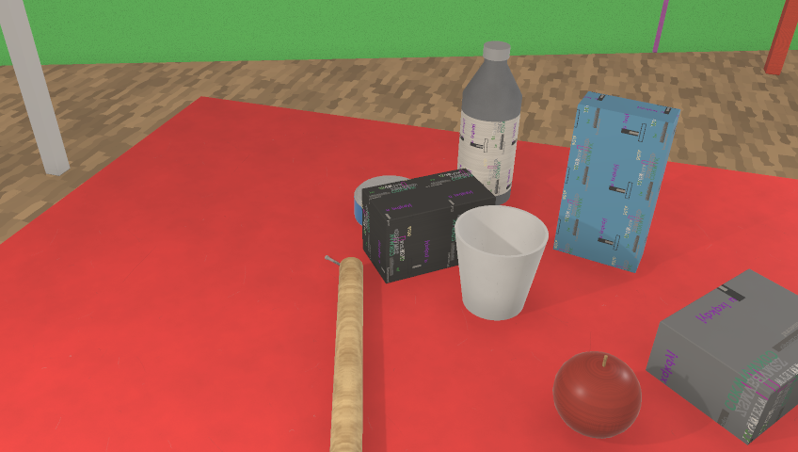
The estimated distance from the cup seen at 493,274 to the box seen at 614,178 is 17.5 cm.
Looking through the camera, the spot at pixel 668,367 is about 59.6 cm away.
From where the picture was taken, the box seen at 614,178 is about 69.9 cm away.
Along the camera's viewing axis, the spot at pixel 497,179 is 83.0 cm out.
